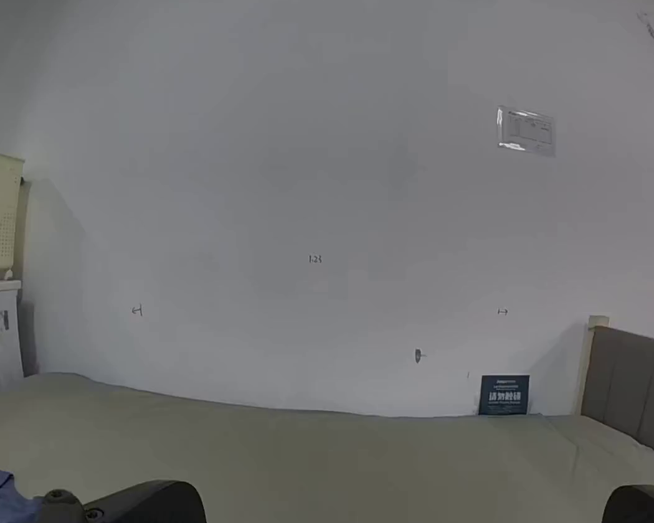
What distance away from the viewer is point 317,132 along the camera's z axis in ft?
3.70

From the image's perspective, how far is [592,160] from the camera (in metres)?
1.02

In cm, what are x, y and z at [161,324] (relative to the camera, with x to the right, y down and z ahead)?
(-58.6, 19.8, 116.1)

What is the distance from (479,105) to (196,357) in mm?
1281

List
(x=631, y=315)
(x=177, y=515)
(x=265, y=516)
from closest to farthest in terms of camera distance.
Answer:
(x=177, y=515) < (x=265, y=516) < (x=631, y=315)

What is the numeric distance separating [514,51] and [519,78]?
12.7cm

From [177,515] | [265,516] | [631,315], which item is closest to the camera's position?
[177,515]

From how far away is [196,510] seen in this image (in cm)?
7.3

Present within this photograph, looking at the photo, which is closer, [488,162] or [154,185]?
[488,162]

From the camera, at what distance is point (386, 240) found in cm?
109.0

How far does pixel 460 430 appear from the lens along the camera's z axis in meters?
0.88

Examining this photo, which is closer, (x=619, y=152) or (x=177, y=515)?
(x=177, y=515)

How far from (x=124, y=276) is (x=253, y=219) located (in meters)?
0.54

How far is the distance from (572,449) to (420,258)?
0.71 m

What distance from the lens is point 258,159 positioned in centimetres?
114.3

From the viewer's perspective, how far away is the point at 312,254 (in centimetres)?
111.2

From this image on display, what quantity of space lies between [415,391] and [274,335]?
1.595 feet

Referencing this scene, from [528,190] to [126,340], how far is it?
150.9 centimetres

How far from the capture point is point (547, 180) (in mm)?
1039

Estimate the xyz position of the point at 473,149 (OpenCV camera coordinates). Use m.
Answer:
(0.462, -0.386, 1.072)

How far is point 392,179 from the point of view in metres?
1.10

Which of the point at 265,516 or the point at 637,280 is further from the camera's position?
the point at 637,280

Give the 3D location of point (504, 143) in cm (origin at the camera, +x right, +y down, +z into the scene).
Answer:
(57.7, -42.1, 106.0)
